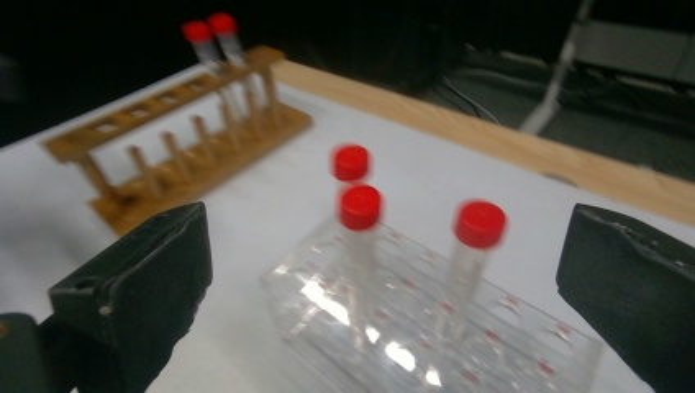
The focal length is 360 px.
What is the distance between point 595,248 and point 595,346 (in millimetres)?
123

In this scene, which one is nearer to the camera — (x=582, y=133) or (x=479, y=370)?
(x=479, y=370)

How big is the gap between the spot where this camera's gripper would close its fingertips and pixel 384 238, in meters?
0.11

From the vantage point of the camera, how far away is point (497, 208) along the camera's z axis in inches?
5.98

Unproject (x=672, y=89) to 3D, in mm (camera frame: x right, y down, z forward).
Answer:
(1490, -493, 1613)

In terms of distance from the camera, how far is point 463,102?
1677 millimetres

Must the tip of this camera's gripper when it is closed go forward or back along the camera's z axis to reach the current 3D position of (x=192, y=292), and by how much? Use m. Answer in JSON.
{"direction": "back", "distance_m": 0.034}

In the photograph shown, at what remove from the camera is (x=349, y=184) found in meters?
0.19

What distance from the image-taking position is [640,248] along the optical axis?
67 millimetres

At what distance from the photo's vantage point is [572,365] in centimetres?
15.9

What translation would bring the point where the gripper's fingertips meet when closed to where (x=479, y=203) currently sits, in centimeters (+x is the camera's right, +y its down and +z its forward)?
(4.9, -0.5, 4.2)

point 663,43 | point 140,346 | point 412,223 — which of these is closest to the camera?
point 140,346

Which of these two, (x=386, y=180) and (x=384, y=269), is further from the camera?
(x=386, y=180)

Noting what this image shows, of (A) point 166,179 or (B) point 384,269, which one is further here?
(A) point 166,179

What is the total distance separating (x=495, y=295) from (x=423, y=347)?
0.05 m

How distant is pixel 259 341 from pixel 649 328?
227 millimetres

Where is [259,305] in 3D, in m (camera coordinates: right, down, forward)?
(-0.065, 0.081, 0.266)

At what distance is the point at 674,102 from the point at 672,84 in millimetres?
85

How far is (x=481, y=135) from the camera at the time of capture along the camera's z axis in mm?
444

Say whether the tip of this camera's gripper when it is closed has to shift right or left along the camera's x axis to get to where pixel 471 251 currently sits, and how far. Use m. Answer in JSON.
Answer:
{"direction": "right", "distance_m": 0.045}

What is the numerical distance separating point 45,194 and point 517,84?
6.292 feet

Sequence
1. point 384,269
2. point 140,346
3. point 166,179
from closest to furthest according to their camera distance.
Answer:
point 140,346 → point 384,269 → point 166,179

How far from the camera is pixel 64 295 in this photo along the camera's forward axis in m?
0.05

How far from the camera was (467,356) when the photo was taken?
16.5cm

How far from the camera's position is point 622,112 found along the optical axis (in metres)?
1.54

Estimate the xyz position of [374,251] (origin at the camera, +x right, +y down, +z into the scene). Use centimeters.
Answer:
(1.4, 2.7, 17.8)

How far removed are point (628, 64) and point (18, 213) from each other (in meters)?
1.76
